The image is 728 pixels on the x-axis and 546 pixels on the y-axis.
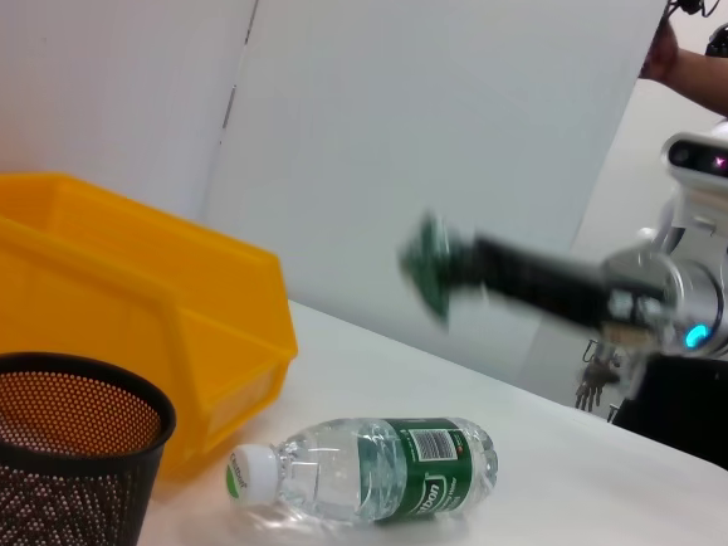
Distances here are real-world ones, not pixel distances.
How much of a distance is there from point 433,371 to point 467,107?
0.917 ft

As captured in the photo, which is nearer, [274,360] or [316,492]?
[316,492]

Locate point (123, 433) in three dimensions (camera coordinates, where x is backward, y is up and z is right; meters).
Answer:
(-0.330, -0.069, -0.103)

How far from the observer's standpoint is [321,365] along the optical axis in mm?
695

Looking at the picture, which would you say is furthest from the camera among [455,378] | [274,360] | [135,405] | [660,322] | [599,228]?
[599,228]

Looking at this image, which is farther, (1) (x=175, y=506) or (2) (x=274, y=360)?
(2) (x=274, y=360)

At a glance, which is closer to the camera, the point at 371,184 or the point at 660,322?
the point at 660,322

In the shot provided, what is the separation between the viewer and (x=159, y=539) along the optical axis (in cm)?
39.6

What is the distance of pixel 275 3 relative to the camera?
0.825 meters

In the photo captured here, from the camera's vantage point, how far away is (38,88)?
54.4 centimetres

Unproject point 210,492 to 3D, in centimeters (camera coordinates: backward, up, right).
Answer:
(-45.0, -12.9, -9.0)

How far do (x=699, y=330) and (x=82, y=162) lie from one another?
48.0 centimetres

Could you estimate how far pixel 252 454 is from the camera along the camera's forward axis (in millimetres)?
412

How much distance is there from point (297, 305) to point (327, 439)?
413mm

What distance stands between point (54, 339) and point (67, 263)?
4.6cm

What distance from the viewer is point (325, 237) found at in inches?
34.07

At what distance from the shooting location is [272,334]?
0.535m

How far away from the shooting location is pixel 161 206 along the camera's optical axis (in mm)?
795

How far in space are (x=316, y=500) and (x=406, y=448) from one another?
0.203 feet

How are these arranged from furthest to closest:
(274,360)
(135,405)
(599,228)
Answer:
1. (599,228)
2. (274,360)
3. (135,405)

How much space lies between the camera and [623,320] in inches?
16.30

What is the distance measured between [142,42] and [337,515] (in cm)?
43.2

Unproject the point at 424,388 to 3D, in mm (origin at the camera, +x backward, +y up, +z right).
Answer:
(-716, -108, 57)
